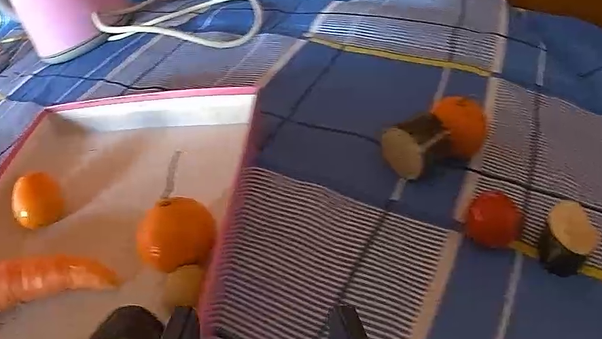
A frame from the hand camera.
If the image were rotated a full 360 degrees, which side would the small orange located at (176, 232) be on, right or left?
Left
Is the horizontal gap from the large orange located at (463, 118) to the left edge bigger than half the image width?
Yes
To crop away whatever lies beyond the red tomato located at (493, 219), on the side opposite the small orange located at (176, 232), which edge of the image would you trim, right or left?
Right
